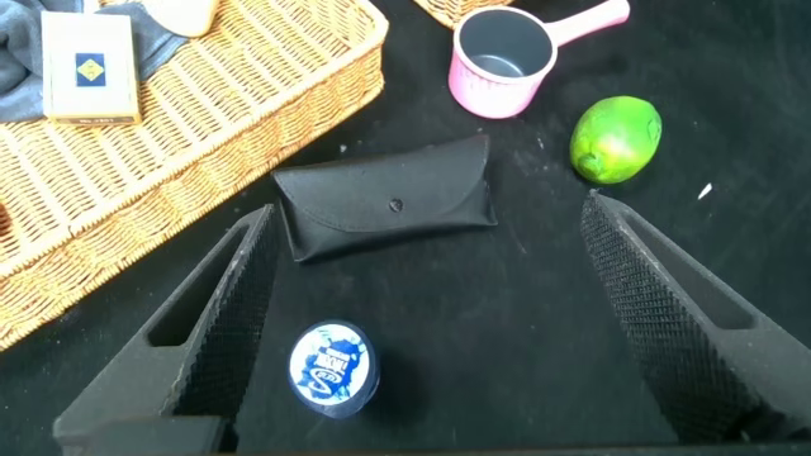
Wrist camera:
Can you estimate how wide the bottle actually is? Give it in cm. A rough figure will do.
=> 5 centimetres
